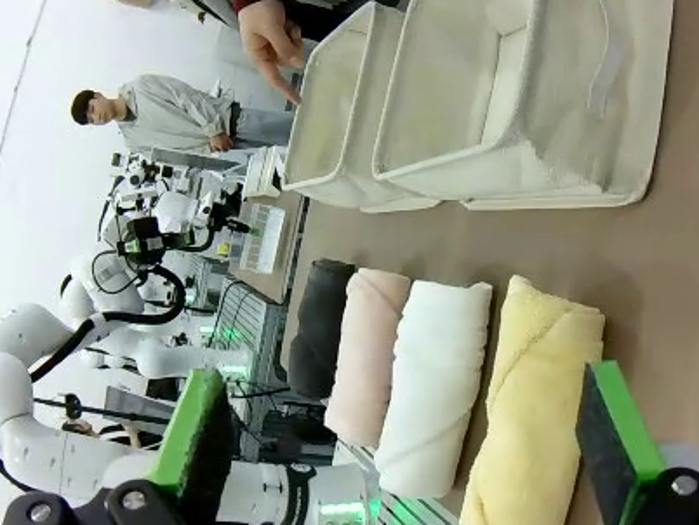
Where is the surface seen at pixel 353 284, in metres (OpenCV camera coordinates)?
(0.005, 0.026, 0.764)

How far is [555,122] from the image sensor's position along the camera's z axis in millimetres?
402

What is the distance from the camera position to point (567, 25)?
40.3cm

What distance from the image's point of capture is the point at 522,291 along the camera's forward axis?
457 millimetres

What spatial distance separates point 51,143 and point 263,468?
459.8 cm

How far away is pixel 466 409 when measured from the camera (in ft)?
1.897

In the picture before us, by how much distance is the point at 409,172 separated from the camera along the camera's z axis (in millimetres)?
554

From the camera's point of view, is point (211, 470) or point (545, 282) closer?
point (211, 470)

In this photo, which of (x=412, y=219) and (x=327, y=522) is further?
(x=327, y=522)

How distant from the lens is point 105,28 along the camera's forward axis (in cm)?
477.3

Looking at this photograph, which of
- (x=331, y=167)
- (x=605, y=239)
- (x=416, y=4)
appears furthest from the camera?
(x=331, y=167)

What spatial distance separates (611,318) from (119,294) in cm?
103.7

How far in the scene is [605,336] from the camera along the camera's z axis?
45.0cm

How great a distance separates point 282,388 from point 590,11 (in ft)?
6.199

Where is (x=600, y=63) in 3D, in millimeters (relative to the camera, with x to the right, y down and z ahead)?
(182, -145, 419)

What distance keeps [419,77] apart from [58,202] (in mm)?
4922

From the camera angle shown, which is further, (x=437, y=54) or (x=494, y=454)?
(x=437, y=54)

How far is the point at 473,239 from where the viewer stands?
65.8 centimetres

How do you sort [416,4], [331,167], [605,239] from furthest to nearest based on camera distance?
[331,167]
[416,4]
[605,239]

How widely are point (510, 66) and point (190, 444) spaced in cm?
61.3

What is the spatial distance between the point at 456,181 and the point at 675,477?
1.504ft

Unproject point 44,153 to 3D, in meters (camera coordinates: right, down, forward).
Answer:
(-2.557, -0.854, 4.792)

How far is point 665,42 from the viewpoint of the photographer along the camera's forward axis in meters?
0.424
